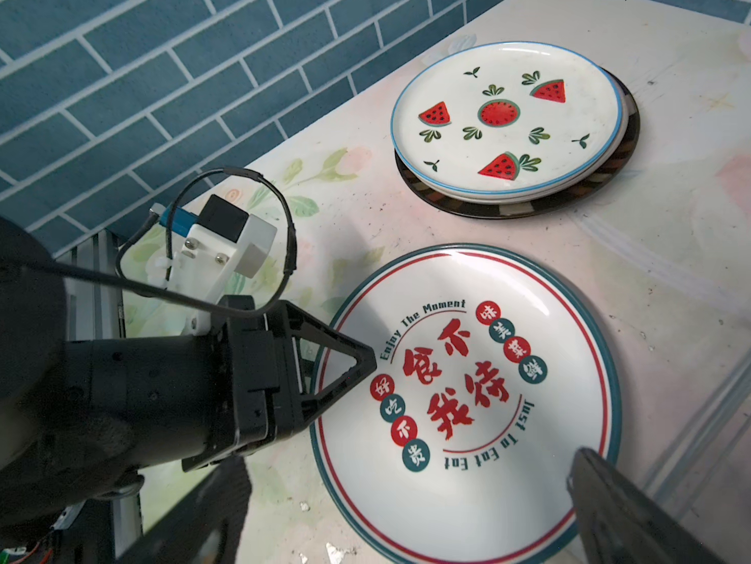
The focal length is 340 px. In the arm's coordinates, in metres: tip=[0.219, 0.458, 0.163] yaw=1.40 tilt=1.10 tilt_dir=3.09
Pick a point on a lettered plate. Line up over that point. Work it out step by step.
Lettered plate: at (467, 397)
Going straight down, the gripper lands at: (457, 504)
Offset right in the image ≈ 0.013 m
Offset up in the image ≈ 0.058 m
Image right, in the arm's axes = (cos(yaw), sin(yaw)) = (cos(1.40), sin(1.40)) = (0.170, 0.985)
Image up, in the arm's axes = (-sin(yaw), cos(yaw)) = (-0.985, 0.170)
Move = offset right * image right + offset up * image up = 0.013 * (0.170, 0.985) + 0.058 * (-0.985, 0.170) = (-0.055, 0.023) m
Goal = tip + move = (0.219, 0.458) + (-0.055, 0.023) = (0.164, 0.481) m
Length of the move = sqrt((-0.055)^2 + 0.023^2) = 0.060 m
Lined up before the move (within 0.02 m)? 0.060 >= 0.02, so no
